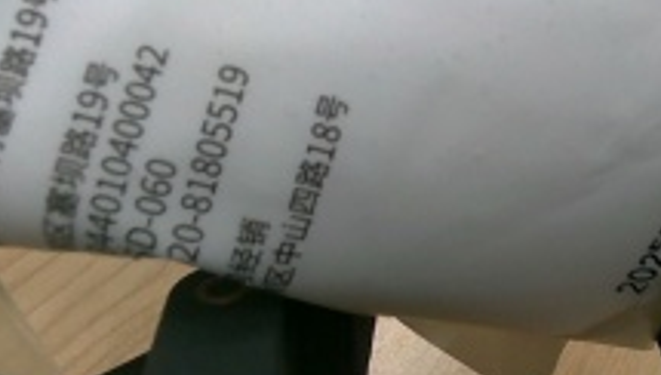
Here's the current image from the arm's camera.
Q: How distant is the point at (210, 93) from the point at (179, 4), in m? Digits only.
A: 0.008
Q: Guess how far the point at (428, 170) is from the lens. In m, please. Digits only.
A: 0.057
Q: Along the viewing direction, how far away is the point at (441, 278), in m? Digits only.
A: 0.064
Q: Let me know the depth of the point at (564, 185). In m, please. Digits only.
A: 0.058
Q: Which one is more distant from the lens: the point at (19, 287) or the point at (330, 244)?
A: point at (19, 287)
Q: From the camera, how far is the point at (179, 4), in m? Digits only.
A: 0.055
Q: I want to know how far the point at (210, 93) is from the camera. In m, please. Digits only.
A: 0.057
